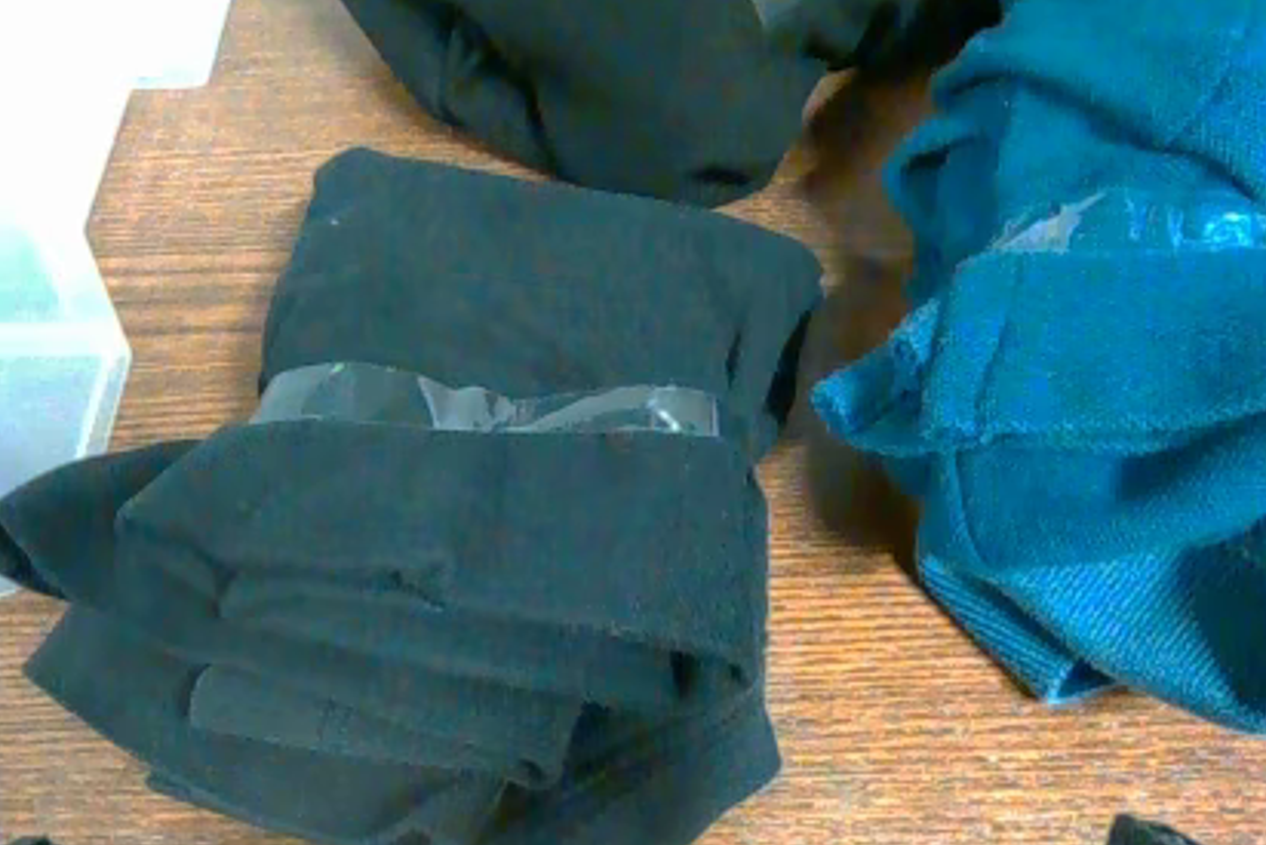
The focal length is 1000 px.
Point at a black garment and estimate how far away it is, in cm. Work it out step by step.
Pixel: (410, 637)
Edges: (37, 479), (763, 606)
Size in the image = √((763 − 37)² + (606 − 479)²) = 737 px
Actual size ≈ 13.0 cm
Distance from the camera = focal length × actual size / size in the image = 1000 × 13.0 / 737 = 17.6 cm
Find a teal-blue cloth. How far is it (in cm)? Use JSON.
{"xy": [1193, 397], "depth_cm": 15.6}
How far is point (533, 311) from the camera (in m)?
0.203
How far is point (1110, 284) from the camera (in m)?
0.172
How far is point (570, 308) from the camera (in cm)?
20.4
